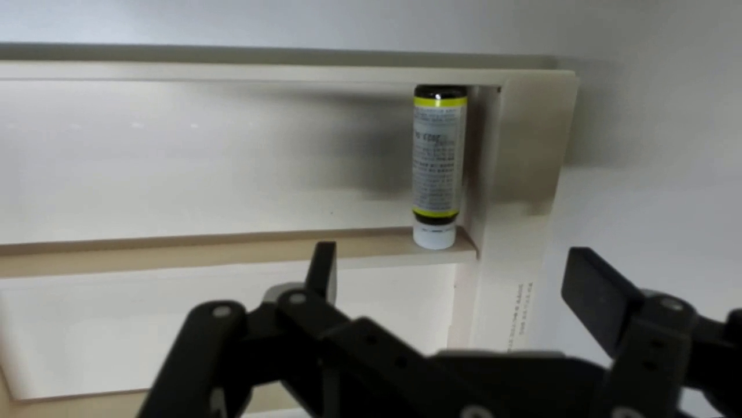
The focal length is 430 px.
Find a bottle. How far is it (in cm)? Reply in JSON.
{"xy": [439, 122], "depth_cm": 18.6}
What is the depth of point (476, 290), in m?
0.225
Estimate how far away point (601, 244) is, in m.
0.268
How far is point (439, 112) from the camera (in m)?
0.184
